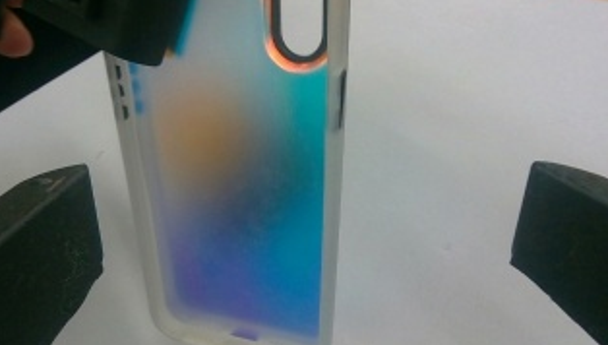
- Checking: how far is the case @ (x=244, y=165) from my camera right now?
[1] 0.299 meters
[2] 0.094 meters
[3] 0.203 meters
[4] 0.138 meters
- 4
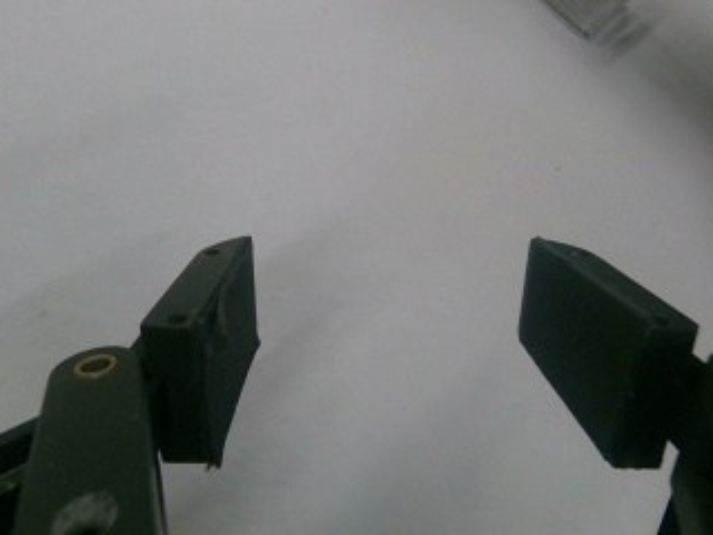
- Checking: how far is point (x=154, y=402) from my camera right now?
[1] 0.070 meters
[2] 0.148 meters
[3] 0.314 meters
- 1
